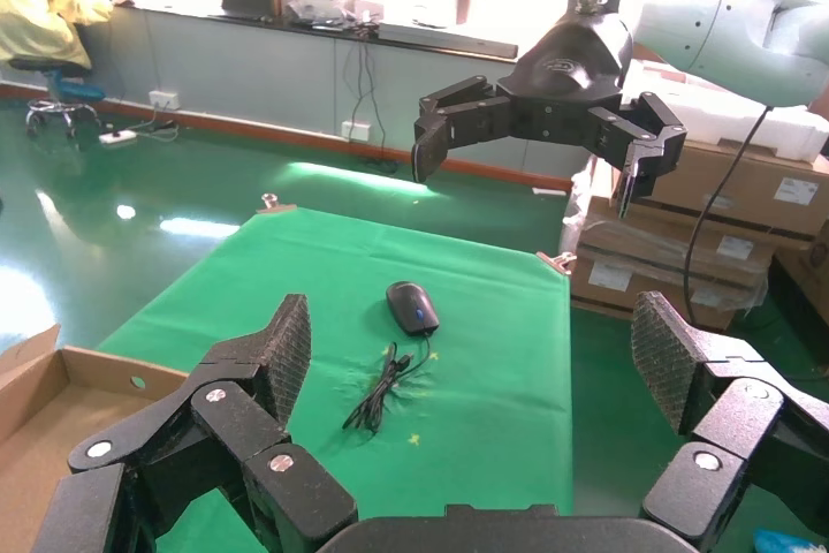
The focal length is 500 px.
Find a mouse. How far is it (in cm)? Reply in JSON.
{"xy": [410, 304], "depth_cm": 71.3}
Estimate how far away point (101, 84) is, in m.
3.24
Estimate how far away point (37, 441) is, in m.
0.50
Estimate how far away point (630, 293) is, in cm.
191.8
